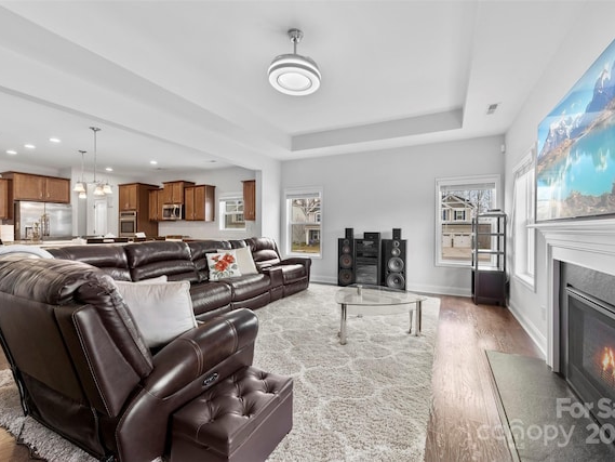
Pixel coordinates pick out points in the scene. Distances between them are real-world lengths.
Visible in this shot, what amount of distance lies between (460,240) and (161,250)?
4653mm

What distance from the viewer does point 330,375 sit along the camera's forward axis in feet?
7.60

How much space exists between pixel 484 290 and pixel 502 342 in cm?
156

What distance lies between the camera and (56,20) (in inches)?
98.8

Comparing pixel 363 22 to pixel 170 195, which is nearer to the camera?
pixel 363 22

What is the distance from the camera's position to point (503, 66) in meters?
2.76

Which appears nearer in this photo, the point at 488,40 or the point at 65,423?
the point at 65,423

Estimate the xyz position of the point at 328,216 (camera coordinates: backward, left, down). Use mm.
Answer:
(-6251, -437, -293)

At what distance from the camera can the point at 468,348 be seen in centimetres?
280

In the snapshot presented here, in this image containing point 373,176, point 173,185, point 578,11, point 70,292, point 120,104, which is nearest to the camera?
point 70,292

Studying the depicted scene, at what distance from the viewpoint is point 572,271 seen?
2.02 m

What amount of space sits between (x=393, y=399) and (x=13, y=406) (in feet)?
7.96

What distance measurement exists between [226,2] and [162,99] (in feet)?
6.06

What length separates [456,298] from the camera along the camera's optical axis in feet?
15.8

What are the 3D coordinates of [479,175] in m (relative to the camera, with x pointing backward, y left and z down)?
(-4.83, -2.82, -0.90)

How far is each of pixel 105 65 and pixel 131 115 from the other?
691 millimetres

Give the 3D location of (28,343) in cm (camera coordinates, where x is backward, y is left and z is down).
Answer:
(-143, 125, 51)

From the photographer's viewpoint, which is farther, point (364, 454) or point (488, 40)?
point (488, 40)

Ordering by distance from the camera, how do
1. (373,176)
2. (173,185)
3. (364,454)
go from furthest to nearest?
1. (173,185)
2. (373,176)
3. (364,454)

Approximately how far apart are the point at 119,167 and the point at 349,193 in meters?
5.94

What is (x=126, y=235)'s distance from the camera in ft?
27.8

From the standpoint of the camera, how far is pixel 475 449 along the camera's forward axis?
154 centimetres

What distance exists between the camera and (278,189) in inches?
266
